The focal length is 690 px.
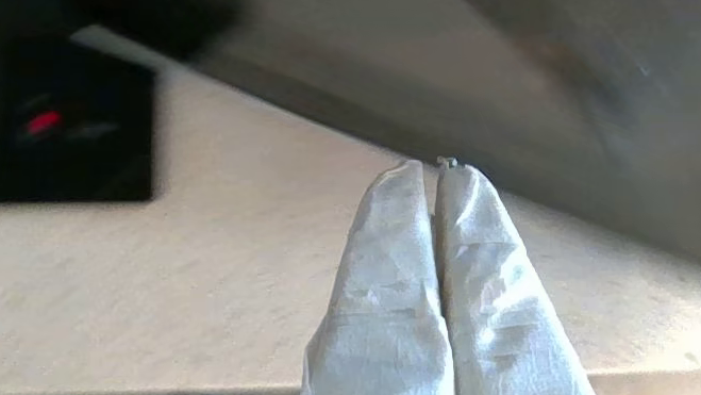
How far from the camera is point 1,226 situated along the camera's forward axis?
0.361 meters

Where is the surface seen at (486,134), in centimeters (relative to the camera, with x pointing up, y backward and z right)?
(3.5, -39.0, 7.8)

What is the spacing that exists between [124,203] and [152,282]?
45 millimetres

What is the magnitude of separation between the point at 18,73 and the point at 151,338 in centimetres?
16.4

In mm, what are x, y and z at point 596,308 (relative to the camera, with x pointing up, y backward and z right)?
(-63, -375, 138)

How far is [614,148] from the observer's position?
393mm

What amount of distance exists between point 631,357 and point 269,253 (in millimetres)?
209

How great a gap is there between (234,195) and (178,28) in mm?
102

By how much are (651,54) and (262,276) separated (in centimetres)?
26.3

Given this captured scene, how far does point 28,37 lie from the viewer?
383 mm

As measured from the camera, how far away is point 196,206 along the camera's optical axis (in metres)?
0.372

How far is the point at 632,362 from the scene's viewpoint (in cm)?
36.9

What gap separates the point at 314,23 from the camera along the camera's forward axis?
39.7 centimetres

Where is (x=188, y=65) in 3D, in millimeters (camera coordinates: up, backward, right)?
(74, -387, -91)

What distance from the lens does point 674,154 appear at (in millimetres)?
395

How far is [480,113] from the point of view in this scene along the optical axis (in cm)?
39.2

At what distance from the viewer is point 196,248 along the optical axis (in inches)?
14.44

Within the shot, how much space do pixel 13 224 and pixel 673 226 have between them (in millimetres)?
367
